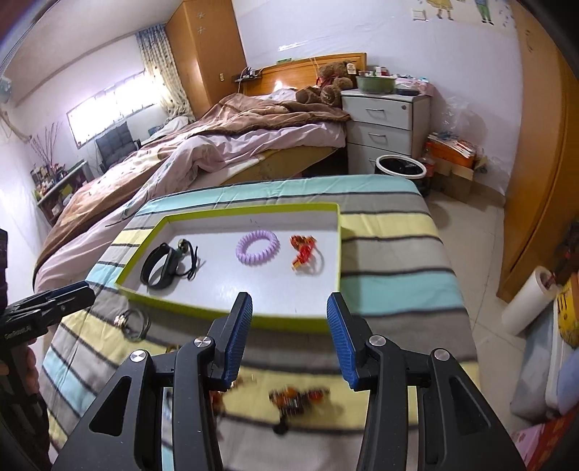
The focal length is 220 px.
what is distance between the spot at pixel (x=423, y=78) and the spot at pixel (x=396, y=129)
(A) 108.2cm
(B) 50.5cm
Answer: (B) 50.5cm
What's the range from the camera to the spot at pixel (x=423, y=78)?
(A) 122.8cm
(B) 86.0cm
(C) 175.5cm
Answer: (B) 86.0cm
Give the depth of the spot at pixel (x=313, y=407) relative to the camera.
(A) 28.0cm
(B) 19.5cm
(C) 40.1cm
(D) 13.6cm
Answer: (D) 13.6cm
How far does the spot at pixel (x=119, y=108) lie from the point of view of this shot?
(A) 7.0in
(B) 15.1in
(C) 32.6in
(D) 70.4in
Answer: (D) 70.4in
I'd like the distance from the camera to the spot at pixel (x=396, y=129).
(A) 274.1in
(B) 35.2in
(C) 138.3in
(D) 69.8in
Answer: (B) 35.2in
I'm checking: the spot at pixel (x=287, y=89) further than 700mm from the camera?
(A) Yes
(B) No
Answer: (A) Yes
